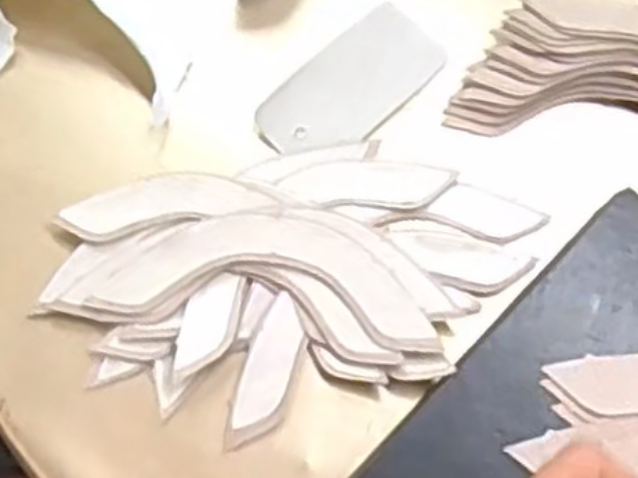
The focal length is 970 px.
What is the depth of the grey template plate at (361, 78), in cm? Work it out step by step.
Edge pixels: (278, 152), (419, 26)
Physical size ≈ 9.9 cm
Size in the image = √((419 − 278)² + (152 − 26)²) = 189 px
Distance = focal length × physical size / size in the image = 970 × 9.9 / 189 = 50.8 cm
